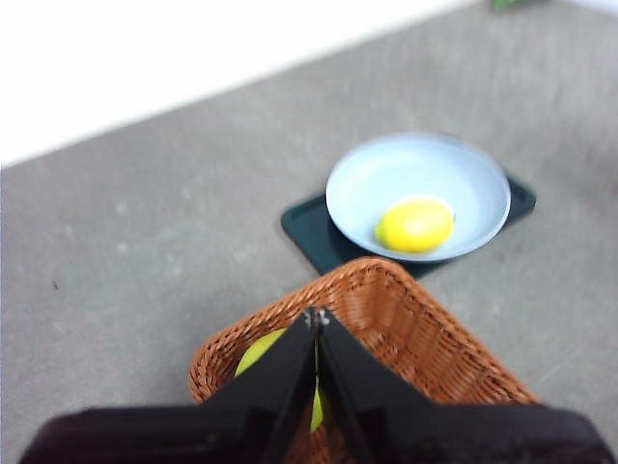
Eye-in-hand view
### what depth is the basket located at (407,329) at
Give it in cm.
37.9

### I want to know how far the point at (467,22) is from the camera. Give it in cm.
88.8

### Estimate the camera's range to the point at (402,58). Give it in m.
0.805

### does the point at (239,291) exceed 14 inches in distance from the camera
yep

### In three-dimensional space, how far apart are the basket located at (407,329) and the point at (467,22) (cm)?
75.2

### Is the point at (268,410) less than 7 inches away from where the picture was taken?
yep

